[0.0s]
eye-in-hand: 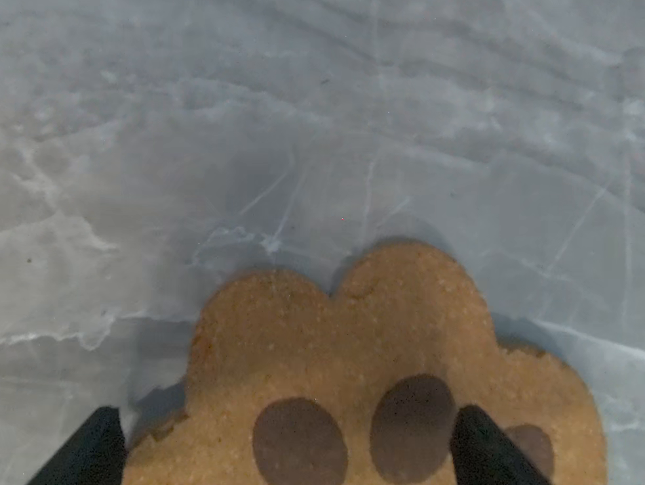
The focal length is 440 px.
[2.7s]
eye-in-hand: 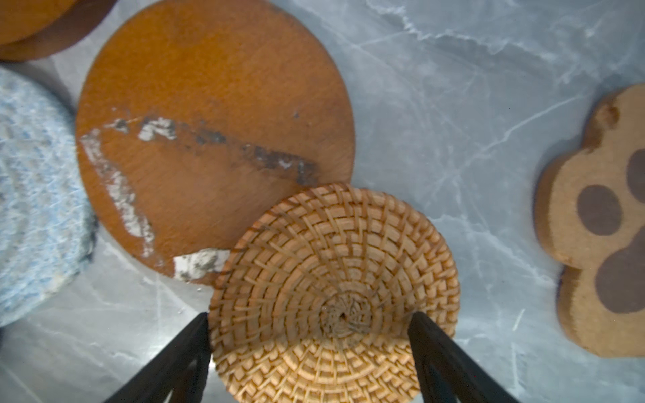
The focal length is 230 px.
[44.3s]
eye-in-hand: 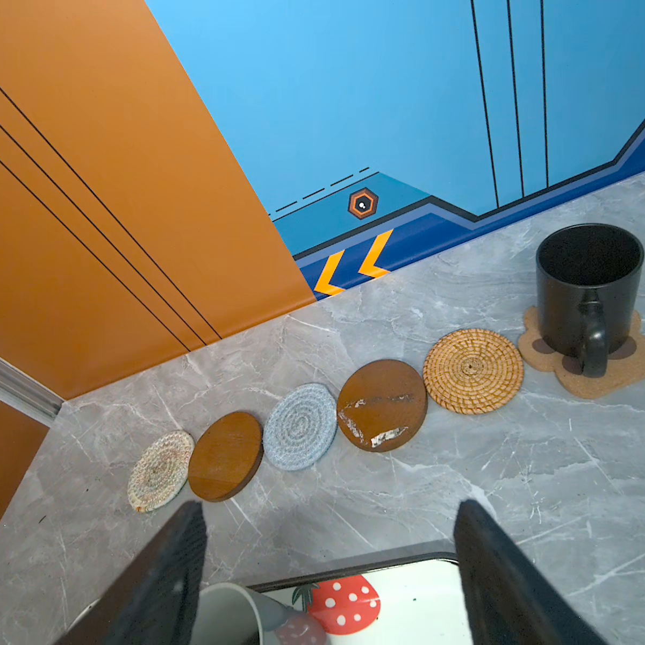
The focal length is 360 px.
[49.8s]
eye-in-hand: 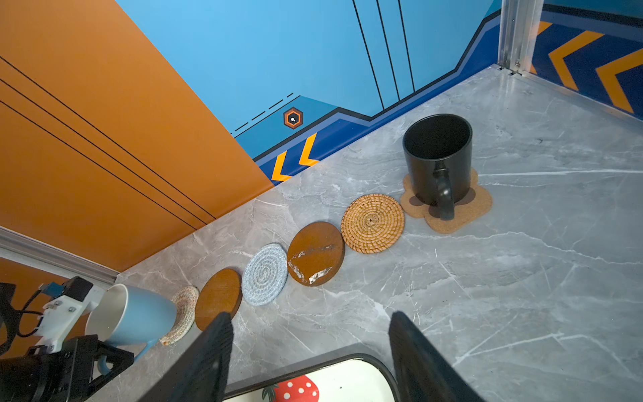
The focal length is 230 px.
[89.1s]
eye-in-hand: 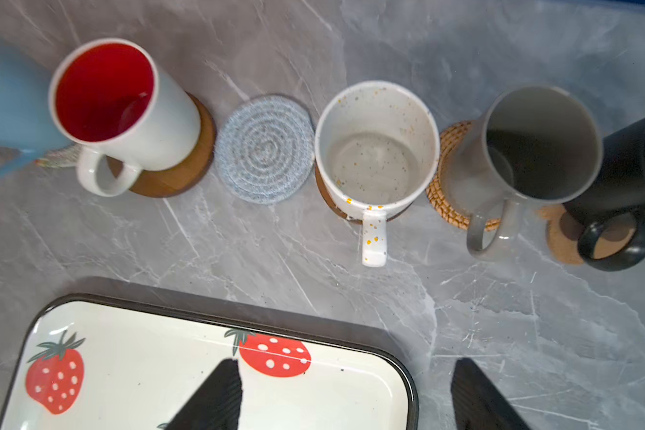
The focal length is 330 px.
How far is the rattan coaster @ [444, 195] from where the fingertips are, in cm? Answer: 25.3 centimeters
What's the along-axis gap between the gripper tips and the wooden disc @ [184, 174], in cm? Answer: 23.8 centimeters
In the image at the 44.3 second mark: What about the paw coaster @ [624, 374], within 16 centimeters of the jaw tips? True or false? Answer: False
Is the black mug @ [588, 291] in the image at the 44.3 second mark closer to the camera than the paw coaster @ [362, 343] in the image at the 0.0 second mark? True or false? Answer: False
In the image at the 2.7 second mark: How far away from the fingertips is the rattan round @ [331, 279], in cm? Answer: 2.4 centimeters
